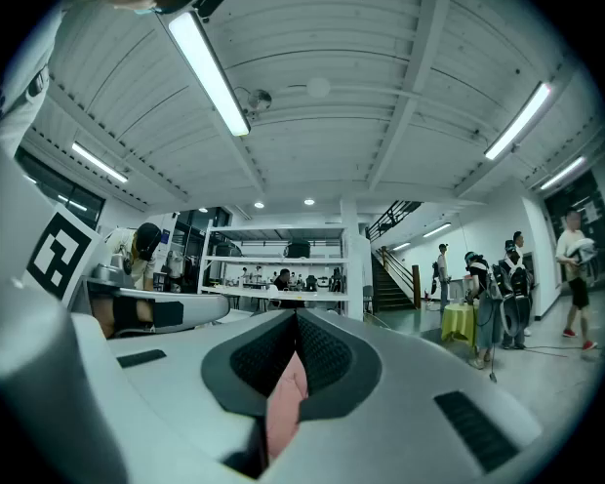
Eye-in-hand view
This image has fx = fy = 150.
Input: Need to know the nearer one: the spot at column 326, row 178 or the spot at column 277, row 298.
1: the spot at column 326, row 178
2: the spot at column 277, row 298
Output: 2
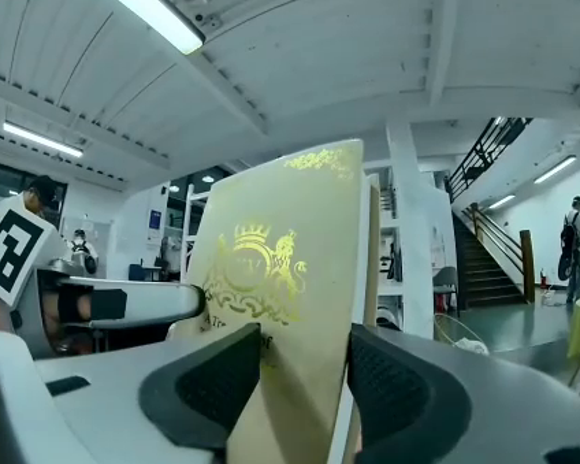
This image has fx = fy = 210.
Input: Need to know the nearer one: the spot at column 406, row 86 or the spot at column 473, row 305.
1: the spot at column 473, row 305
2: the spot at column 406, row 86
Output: 2
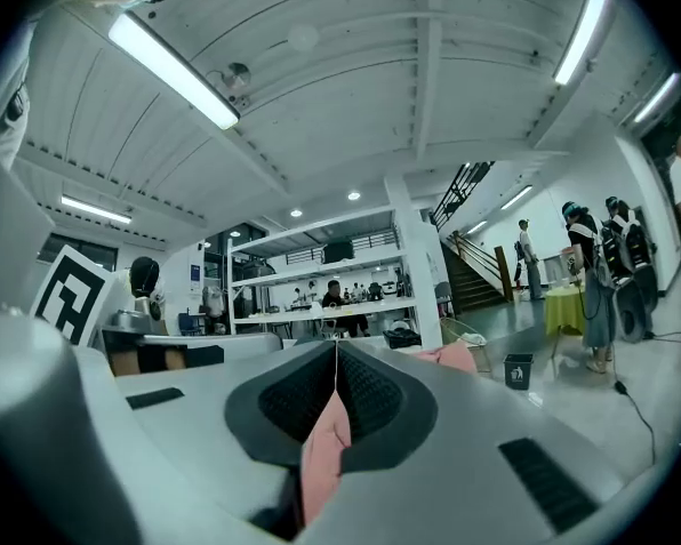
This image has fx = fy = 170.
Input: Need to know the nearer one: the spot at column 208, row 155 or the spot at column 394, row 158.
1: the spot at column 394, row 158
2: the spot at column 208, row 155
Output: 2
